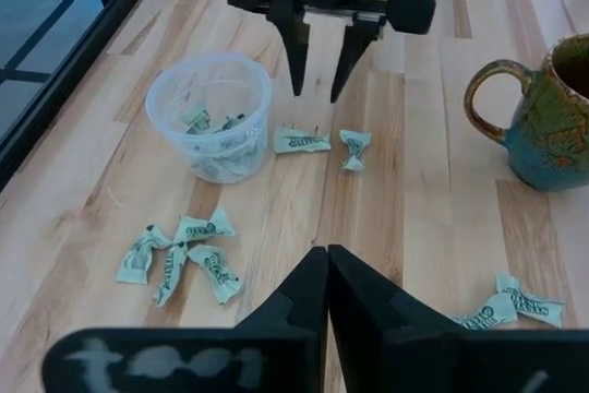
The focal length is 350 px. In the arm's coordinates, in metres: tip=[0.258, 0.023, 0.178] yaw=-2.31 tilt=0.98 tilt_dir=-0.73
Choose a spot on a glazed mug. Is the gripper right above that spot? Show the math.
Glazed mug: pixel (573, 138)
Where the gripper would land: (317, 373)
Offset right in the picture ≈ 0.193 m
Offset up in the picture ≈ 0.143 m
Picture right, in the arm's axes = (cos(yaw), sin(yaw)) = (cos(-2.31), sin(-2.31)) = (-0.674, -0.739)
Picture up, in the arm's axes = (-sin(yaw), cos(yaw)) = (0.739, -0.674)
Move = offset right · picture right + offset up · picture up = 0.193 · (-0.674, -0.739) + 0.143 · (0.739, -0.674) = (-0.024, -0.239) m
Target = tip + move = (0.258, 0.023) + (-0.024, -0.239) = (0.234, -0.216) m
Distance to move = √((-0.024)² + (-0.239)²) = 0.240 m
Lined up (within 0.02 m)? 0.240 ≥ 0.02, so no
